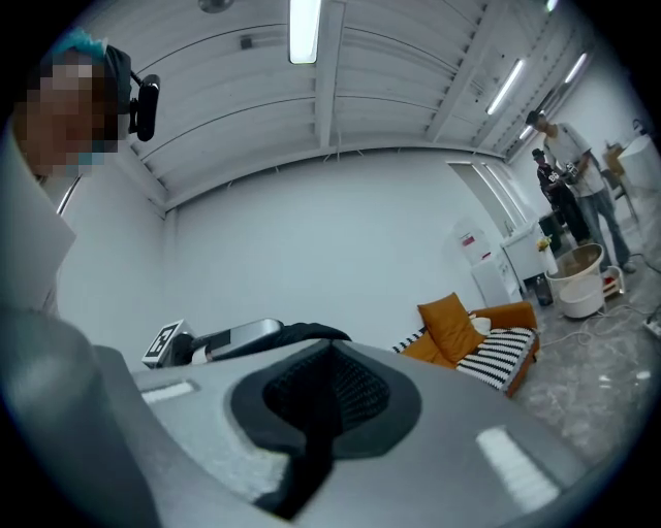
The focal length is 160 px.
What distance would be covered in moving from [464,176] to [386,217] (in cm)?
227.6

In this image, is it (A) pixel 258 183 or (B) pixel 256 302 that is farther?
(A) pixel 258 183

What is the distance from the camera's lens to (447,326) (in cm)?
110.8

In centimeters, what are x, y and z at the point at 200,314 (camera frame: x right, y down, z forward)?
(-121.5, 47.4, 116.2)

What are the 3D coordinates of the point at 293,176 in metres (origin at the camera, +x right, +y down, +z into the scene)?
(-0.466, -1.097, 1.779)

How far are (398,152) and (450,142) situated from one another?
4.767 feet

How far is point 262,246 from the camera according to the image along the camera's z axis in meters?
1.441

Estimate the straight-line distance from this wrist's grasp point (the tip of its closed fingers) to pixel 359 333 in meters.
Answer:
1.281

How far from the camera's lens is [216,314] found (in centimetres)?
118.1

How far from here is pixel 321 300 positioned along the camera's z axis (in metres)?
1.314

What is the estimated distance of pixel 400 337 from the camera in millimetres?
1240

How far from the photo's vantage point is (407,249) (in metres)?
1.568

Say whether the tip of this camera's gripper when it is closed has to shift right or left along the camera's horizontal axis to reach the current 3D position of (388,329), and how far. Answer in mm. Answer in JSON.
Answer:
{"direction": "right", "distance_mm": 521}

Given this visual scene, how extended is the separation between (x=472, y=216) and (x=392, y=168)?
1.433m

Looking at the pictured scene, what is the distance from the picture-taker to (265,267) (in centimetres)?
137.4

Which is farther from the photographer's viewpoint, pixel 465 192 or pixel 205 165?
pixel 465 192

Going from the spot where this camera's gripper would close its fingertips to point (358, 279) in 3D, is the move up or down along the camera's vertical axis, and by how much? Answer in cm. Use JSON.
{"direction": "down", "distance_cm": 9.9}

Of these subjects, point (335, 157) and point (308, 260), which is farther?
point (335, 157)

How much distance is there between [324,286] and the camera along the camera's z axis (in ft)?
4.467

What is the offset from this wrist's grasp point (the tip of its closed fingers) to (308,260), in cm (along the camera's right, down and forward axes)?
(-20.3, -8.2, 132.4)

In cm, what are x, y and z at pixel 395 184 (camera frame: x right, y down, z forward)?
(88.0, -109.1, 189.7)

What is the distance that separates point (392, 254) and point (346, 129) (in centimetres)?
178.0

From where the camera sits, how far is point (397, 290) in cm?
139.8

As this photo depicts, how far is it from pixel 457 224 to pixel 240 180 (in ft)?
9.191

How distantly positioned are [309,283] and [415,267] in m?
1.095
